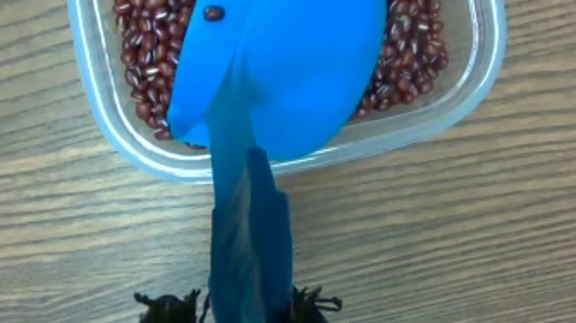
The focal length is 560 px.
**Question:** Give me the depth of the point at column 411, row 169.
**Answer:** Roughly 29.1 cm.

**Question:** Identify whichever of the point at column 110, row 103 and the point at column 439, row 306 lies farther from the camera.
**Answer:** Farther: the point at column 439, row 306

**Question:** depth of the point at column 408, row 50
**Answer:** Looks like 23.6 cm.

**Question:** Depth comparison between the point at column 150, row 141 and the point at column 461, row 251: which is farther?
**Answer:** The point at column 461, row 251 is farther.

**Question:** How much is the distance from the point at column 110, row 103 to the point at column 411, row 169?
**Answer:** About 15.7 cm.

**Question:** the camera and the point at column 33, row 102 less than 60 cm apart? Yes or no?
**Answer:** yes

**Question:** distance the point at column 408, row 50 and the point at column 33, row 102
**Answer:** Best guess: 18.3 cm.

